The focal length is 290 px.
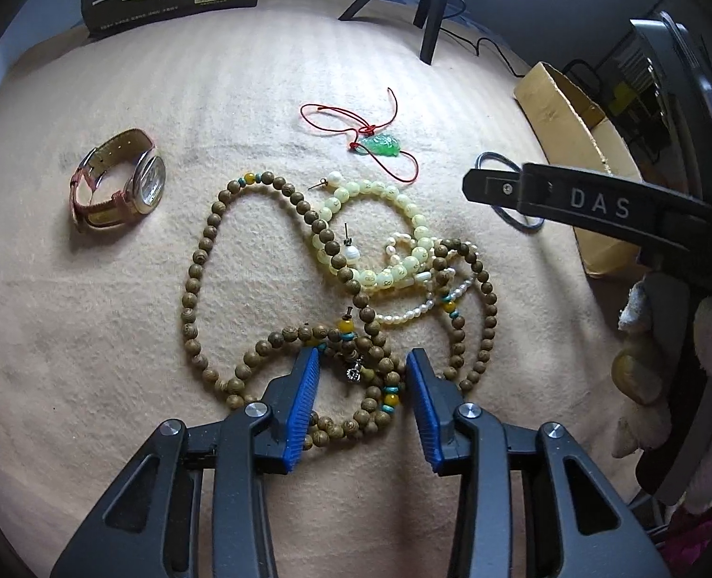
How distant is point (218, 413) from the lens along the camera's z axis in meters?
0.101

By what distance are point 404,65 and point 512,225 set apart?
186 mm

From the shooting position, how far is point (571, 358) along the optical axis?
6.39 inches

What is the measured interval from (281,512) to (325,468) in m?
0.030

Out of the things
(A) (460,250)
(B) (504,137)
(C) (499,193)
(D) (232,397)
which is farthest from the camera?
(B) (504,137)

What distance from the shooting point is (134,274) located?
10.6cm

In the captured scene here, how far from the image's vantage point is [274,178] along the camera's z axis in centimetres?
13.3

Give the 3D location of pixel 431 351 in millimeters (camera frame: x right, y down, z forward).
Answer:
(36, 30, 134)

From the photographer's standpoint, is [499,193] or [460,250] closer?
[499,193]

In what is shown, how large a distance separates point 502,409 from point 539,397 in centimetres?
3.4

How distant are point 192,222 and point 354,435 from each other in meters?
0.121

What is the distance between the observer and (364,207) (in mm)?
148

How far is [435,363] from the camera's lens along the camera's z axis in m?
0.133

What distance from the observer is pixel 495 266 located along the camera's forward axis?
0.162 metres

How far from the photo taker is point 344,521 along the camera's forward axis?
0.099 metres

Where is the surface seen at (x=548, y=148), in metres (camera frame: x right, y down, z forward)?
(0.197, -0.143, 0.223)

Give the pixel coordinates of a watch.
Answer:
(123, 182)

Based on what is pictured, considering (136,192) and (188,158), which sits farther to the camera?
(188,158)
